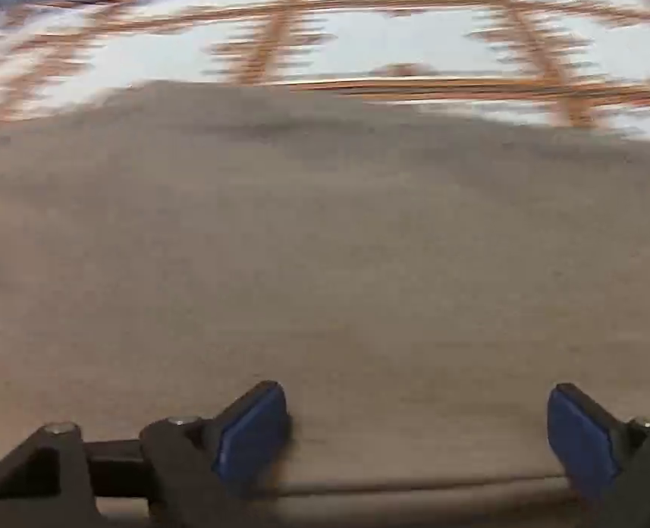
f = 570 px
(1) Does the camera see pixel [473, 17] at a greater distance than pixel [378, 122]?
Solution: yes
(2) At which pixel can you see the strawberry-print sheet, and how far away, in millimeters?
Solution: I don't see a strawberry-print sheet.
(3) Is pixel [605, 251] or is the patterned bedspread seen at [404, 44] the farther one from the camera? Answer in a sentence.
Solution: Between the patterned bedspread seen at [404, 44] and pixel [605, 251], the one that lies farther from the camera is the patterned bedspread seen at [404, 44].
